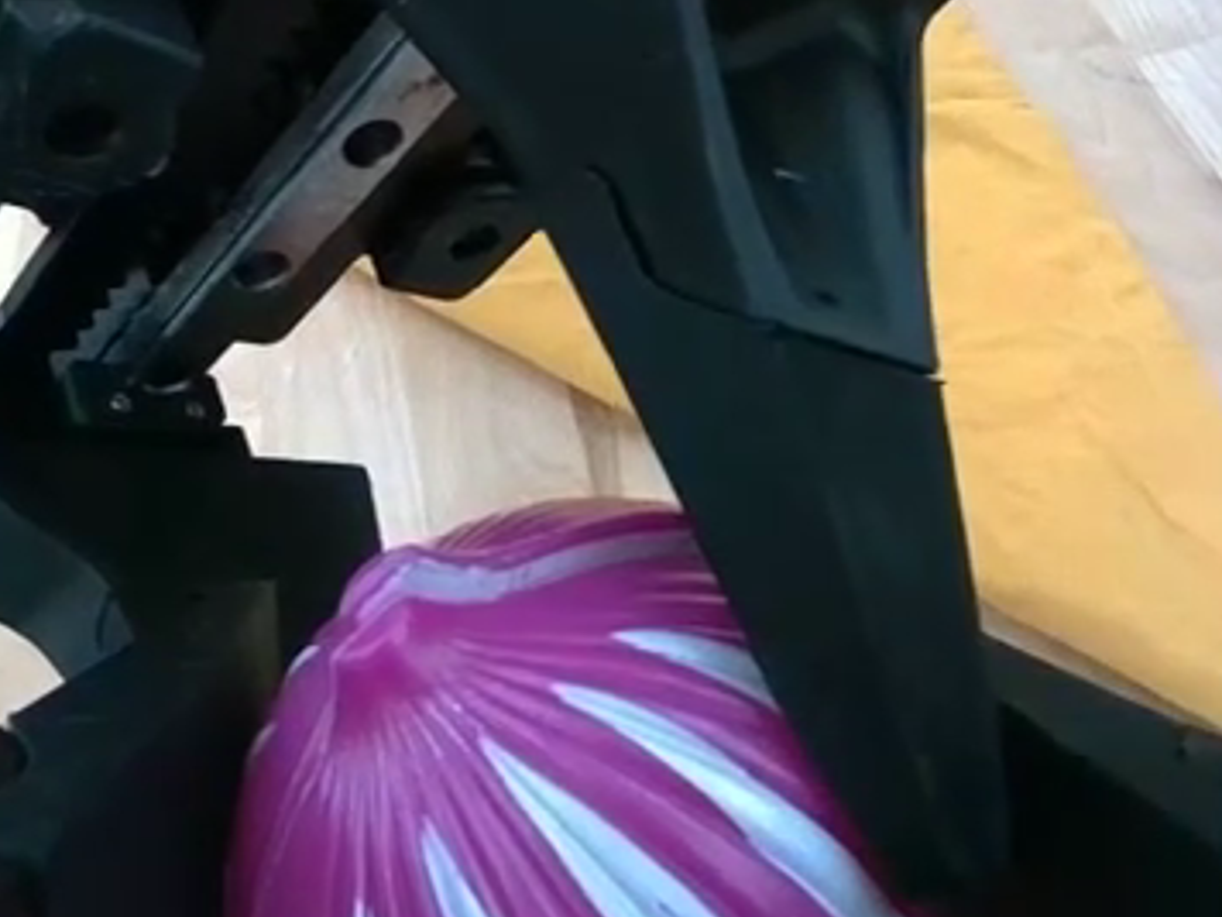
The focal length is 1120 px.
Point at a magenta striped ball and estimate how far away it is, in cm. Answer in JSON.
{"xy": [544, 874], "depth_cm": 7.1}
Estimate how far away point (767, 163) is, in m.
0.087
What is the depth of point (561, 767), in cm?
7.4
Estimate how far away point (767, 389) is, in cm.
6.9
